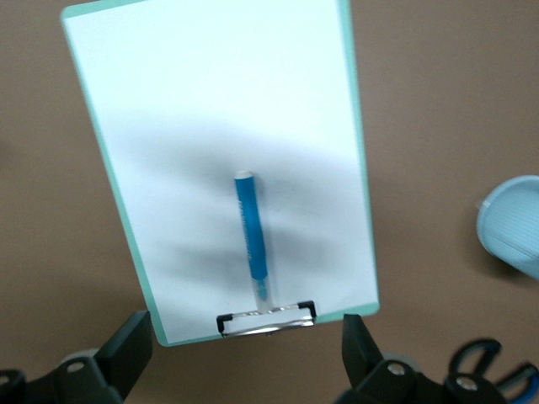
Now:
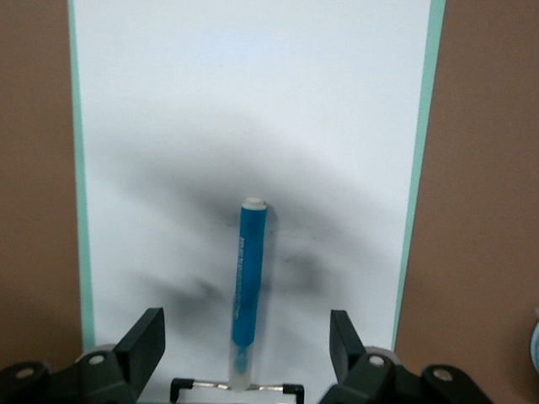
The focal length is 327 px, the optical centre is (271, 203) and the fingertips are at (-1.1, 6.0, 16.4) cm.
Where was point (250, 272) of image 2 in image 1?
[252, 224]
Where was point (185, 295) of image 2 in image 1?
[210, 252]
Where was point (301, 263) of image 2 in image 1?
[289, 210]
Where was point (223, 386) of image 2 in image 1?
[254, 313]
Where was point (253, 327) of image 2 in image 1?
[264, 264]
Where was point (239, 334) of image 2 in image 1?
[256, 271]
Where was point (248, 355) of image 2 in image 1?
[266, 285]
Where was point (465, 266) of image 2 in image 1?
[414, 185]
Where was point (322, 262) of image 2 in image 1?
[304, 206]
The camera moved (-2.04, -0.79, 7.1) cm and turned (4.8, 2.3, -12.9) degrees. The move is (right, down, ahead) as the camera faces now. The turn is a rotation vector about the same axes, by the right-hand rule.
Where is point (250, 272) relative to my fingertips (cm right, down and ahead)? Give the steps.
Match in image 1: (252, 224)
Lens distortion: small
Corrected for the turn = (252, 224) rotated by (-4.8, -2.3, 12.9) degrees = (231, 245)
Parallax in y = 245 - 272 = -27 px
Pixels from centre = 245 - 203 = 42 px
Depth = (focal length * move down - pixels from centre * move ahead) / parallax = (327 * (-0.79) - 42 * 7.1) / (-27) = (-258.33 - 298.2) / (-27) = -556.53 / (-27) = 20.6 cm
Right of the camera = (x - centre x) * depth / focal length = (250 - 271) * 20.6 / 327 = -1.3 cm
Down from the camera = (y - centre y) * depth / focal length = (272 - 203) * 20.6 / 327 = 4.3 cm
Offset = (right, down, depth) - fingertips = (-1.3, 4.3, 20.6) - (-1.1, 6.0, 16.4) = (-0.2, -1.7, 4.2) cm
Is that point where the fingertips would close? no
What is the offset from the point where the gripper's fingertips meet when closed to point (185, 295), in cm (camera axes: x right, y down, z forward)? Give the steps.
Match in image 1: (210, 252)
Lens distortion: small
Corrected for the turn = (210, 252) rotated by (-4.8, -2.3, 12.9) degrees = (183, 264)
Parallax in y = 264 - 295 = -31 px
Pixels from centre = 264 - 203 = 61 px
Depth = (focal length * move down - pixels from centre * move ahead) / parallax = (327 * (-0.79) - 61 * 7.1) / (-31) = (-258.33 - 433.1) / (-31) = -691.43 / (-31) = 22.3 cm
Right of the camera = (x - centre x) * depth / focal length = (185 - 271) * 22.3 / 327 = -5.9 cm
Down from the camera = (y - centre y) * depth / focal length = (295 - 203) * 22.3 / 327 = 6.3 cm
Offset = (right, down, depth) - fingertips = (-5.9, 6.3, 22.3) - (-1.1, 6.0, 16.4) = (-4.8, 0.3, 5.9) cm
Is that point where the fingertips would close? no
